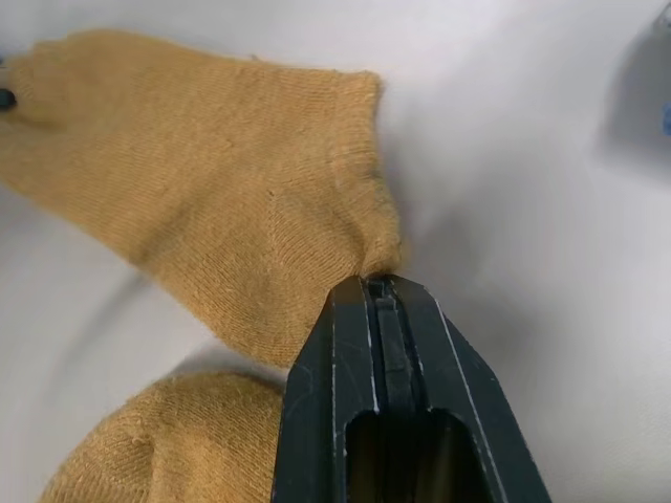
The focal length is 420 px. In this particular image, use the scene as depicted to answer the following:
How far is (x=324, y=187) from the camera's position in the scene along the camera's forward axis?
0.361ft

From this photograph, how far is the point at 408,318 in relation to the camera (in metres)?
0.07

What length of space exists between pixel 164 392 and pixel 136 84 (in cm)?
12.7

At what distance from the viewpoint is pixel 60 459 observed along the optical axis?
12.0 cm

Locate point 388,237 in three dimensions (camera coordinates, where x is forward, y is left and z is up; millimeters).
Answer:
(96, -13, 3)

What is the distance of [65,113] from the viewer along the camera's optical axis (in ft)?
0.57

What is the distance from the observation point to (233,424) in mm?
94

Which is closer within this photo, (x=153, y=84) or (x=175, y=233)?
(x=175, y=233)

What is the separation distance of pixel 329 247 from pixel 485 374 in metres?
0.05

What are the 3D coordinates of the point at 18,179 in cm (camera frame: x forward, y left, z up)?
(16.5, 12.6, 2.9)

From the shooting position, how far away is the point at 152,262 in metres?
0.12

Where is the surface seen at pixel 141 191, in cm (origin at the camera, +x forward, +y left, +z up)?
(13.2, 6.1, 1.9)

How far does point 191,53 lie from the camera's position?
0.542ft

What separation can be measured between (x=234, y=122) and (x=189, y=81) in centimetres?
3.7

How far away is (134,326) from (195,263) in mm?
39

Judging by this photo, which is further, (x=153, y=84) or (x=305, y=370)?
(x=153, y=84)

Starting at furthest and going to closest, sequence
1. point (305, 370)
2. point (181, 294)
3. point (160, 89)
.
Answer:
point (160, 89)
point (181, 294)
point (305, 370)

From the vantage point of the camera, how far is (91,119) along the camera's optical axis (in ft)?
0.54

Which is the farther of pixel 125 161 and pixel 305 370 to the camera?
pixel 125 161

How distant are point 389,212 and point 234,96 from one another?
8.1 cm

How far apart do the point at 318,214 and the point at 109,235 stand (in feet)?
0.23

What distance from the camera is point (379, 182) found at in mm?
107

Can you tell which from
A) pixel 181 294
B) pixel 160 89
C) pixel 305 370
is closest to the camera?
pixel 305 370
